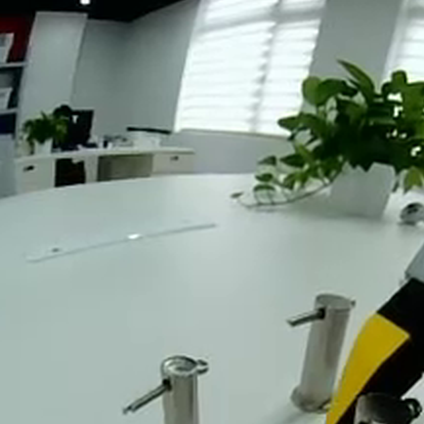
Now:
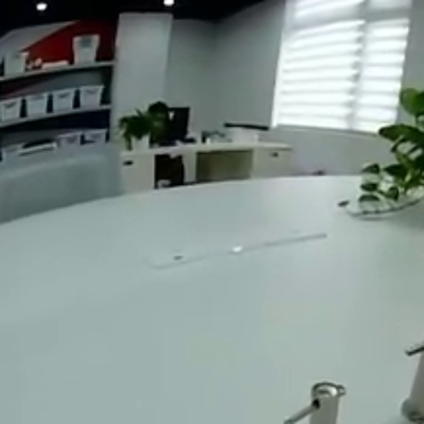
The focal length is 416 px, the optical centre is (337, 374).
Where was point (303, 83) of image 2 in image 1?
[209, 85]
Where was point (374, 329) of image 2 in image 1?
[260, 314]
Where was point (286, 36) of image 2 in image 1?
[195, 38]
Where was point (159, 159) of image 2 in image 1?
[60, 164]
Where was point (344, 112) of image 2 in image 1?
[248, 115]
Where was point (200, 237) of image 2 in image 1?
[84, 231]
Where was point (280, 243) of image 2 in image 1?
[166, 234]
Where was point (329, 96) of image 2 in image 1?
[233, 99]
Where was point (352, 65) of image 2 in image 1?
[259, 67]
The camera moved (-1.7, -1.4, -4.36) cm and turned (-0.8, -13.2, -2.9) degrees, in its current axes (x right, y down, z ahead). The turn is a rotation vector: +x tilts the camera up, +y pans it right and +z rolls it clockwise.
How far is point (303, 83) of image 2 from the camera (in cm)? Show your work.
Same point in image 1: (209, 85)
Lens distortion: too large to triangulate
Depth ~ 329.9 cm
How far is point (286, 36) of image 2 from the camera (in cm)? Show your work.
Same point in image 1: (195, 38)
Lens distortion: too large to triangulate
Depth ~ 319.4 cm
